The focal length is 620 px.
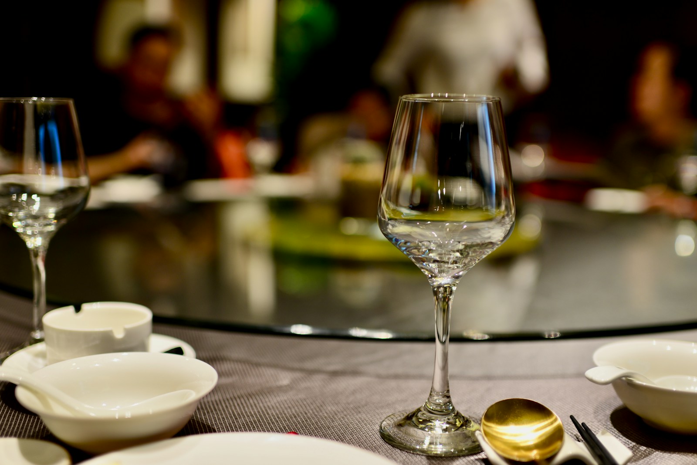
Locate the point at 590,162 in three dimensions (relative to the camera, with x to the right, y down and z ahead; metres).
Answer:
(2.16, -0.62, 5.51)

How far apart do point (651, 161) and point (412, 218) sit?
3.44m

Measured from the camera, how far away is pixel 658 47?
4.79 m

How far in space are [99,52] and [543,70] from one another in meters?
4.88

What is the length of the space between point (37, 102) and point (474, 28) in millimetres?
3007

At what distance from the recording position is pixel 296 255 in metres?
1.67

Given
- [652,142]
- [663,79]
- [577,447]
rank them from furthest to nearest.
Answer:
1. [663,79]
2. [652,142]
3. [577,447]

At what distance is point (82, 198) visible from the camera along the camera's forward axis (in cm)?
77

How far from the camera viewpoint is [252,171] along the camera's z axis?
167 inches

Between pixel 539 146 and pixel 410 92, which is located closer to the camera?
pixel 539 146

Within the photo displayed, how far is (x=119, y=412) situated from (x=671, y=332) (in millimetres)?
844

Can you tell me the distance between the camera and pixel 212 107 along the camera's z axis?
5109 millimetres

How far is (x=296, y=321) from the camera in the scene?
1.02 meters

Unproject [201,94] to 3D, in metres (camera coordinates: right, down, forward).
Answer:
(-1.21, -1.13, 5.06)

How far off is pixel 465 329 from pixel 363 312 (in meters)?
0.20

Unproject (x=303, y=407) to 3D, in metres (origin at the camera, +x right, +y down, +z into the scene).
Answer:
(-0.05, 0.18, 0.65)

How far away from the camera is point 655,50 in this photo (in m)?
4.56

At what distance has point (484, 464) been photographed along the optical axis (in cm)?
52

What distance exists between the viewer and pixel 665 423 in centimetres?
57

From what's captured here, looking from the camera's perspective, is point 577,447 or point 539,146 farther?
point 539,146

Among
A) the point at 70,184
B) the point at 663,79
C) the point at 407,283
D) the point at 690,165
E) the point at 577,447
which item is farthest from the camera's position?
the point at 663,79

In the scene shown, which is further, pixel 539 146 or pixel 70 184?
pixel 539 146

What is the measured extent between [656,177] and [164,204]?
2.48 metres
